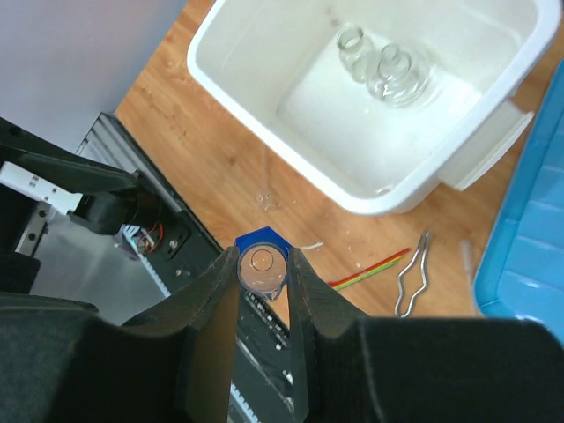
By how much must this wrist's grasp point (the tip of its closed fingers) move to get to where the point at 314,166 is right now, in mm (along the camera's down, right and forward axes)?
(-60, 39, 173)

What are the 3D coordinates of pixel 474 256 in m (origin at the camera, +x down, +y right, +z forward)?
(0.055, 0.230, 0.401)

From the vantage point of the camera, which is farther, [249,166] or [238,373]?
[249,166]

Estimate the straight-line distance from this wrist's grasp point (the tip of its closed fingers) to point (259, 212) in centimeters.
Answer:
39.9

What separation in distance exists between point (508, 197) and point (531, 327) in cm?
43.1

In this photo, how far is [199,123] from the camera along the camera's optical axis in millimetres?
637

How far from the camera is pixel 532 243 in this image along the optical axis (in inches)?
14.59

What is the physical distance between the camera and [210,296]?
3.51 inches

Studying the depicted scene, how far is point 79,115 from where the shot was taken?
753mm

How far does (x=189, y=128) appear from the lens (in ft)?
2.125

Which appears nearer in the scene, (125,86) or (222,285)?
(222,285)

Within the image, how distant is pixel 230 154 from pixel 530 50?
0.436m

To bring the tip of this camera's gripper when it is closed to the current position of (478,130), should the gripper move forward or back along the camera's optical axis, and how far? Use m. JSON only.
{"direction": "forward", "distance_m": 0.117}

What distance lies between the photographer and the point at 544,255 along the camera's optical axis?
364mm

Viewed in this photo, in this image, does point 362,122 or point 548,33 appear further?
point 362,122

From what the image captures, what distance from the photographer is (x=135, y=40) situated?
72.2 cm

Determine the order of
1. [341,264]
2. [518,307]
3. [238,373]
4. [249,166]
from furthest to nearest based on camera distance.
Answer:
1. [249,166]
2. [238,373]
3. [341,264]
4. [518,307]

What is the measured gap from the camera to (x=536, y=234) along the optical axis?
37.0 centimetres

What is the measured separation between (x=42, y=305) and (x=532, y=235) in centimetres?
45.2

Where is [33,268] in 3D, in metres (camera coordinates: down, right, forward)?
(0.044, -0.183, 0.252)

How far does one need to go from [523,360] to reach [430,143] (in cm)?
46.0

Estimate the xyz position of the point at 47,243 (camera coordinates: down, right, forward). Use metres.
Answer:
(0.081, -0.547, 0.800)

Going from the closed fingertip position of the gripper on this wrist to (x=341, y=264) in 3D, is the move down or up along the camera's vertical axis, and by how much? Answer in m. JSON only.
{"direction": "down", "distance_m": 0.057}

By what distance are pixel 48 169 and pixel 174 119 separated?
0.457 meters

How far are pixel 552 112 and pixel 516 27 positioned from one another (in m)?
0.147

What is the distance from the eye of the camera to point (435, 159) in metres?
0.270

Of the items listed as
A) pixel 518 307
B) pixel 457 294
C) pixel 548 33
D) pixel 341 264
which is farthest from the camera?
pixel 341 264
